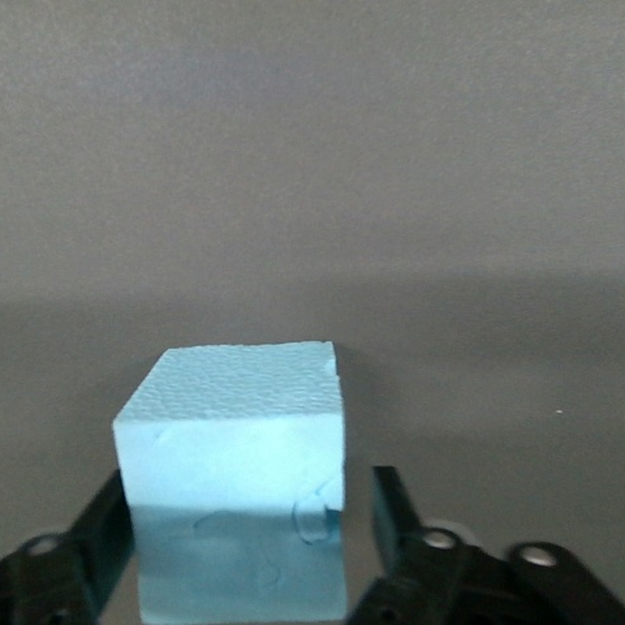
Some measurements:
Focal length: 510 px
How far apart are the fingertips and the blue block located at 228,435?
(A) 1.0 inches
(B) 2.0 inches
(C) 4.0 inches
B
